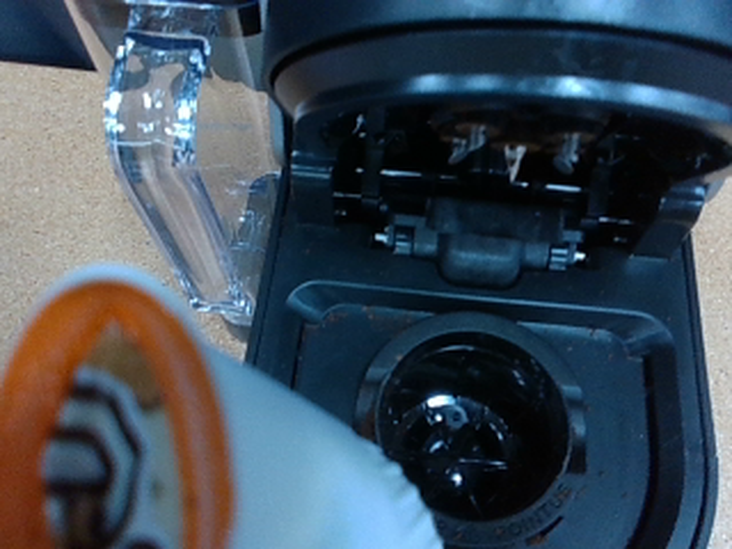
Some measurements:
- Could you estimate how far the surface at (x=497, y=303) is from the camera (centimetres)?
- The depth of the surface at (x=497, y=303) is 18.9 centimetres.
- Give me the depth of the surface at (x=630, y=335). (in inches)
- From the viewpoint of this photo, the surface at (x=630, y=335) is 7.5 inches away.
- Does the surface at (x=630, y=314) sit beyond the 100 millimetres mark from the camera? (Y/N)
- Y
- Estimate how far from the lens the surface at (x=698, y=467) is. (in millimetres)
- In this image, the depth of the surface at (x=698, y=467) is roughly 170 millimetres.
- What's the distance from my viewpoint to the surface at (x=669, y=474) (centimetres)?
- Relative to the camera, the surface at (x=669, y=474) sits at a depth of 17.2 centimetres.
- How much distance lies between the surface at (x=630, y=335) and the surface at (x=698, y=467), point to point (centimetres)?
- In the real scene, the surface at (x=630, y=335) and the surface at (x=698, y=467) are separated by 3.8 centimetres, point to point.
